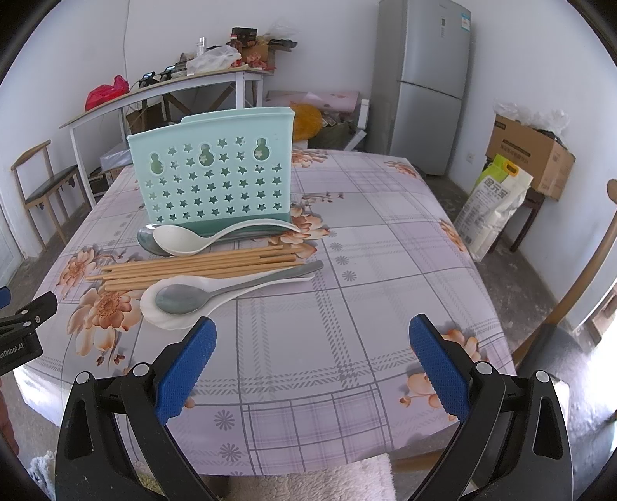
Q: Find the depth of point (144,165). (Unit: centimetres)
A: About 20 cm
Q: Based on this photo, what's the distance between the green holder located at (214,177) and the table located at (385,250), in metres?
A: About 0.21 m
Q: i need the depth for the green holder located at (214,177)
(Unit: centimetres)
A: About 24 cm
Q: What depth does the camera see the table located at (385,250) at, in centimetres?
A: About 28 cm
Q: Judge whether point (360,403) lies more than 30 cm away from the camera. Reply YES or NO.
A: NO
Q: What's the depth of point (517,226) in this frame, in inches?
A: About 42 in
